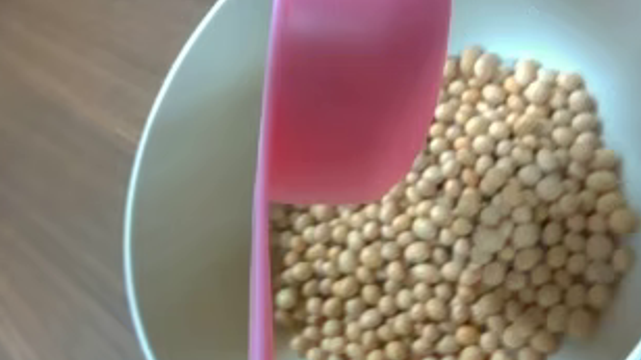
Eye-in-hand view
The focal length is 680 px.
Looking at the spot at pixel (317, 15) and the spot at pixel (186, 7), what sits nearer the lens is the spot at pixel (317, 15).
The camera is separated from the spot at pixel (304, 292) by 232 millimeters.
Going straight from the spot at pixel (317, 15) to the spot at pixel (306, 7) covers 2 millimeters.
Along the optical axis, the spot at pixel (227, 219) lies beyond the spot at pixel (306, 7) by 129 millimeters.
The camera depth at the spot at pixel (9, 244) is 443 millimeters.
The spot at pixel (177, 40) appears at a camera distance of 409 millimeters.
